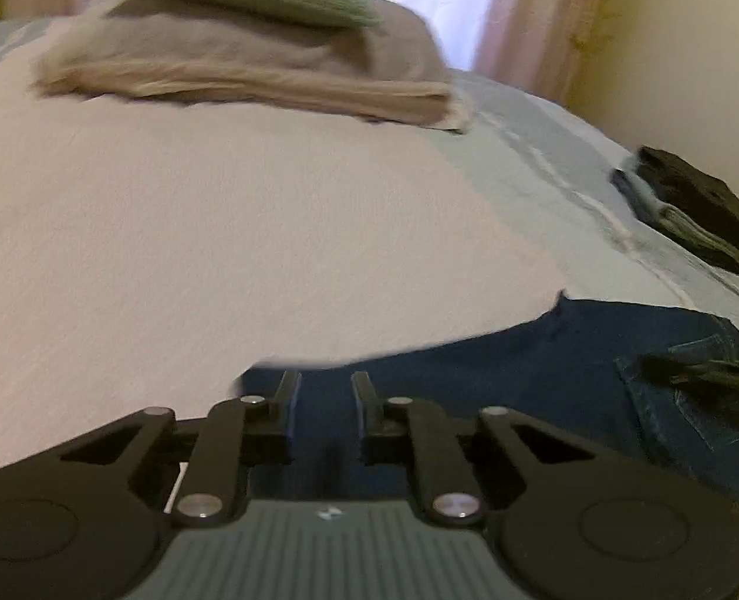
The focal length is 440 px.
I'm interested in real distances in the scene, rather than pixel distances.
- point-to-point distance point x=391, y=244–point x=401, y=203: 0.096 metres.
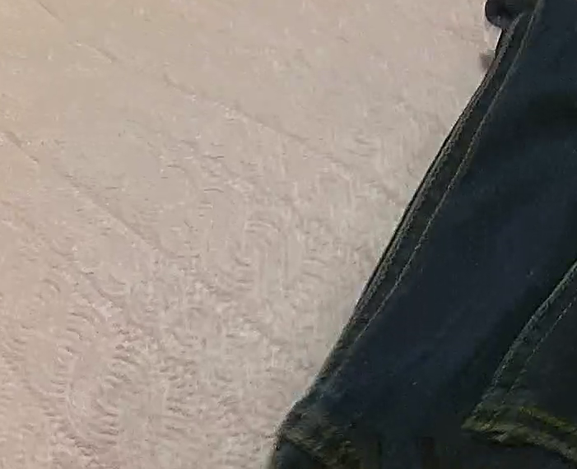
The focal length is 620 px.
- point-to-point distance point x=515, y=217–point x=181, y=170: 0.143 metres.
